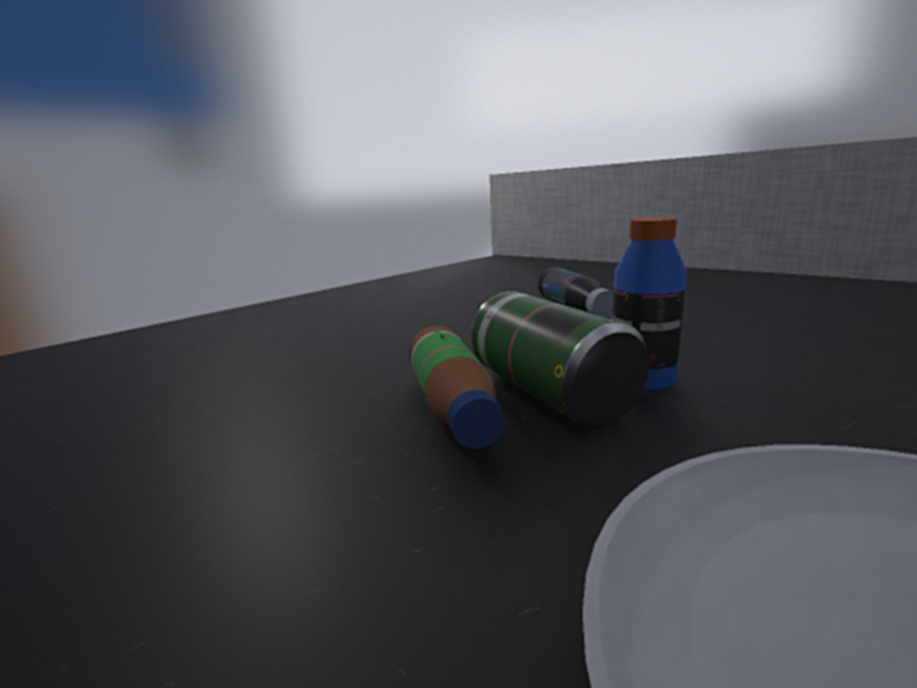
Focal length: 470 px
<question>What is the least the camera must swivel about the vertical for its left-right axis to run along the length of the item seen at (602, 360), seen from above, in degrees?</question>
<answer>64°.</answer>
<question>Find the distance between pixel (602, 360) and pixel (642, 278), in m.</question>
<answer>0.083m.</answer>
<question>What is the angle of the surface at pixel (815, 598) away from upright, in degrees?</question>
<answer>90°.</answer>
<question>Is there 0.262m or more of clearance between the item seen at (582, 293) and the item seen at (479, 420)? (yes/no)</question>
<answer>No.</answer>
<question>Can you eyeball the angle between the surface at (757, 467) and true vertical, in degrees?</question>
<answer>59°.</answer>
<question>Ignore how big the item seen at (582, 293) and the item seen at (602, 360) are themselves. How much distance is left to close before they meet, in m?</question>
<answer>0.121m.</answer>
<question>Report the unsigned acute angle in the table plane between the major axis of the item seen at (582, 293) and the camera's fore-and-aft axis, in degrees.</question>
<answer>12°.</answer>
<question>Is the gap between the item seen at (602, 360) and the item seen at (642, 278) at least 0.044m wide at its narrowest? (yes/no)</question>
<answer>No.</answer>
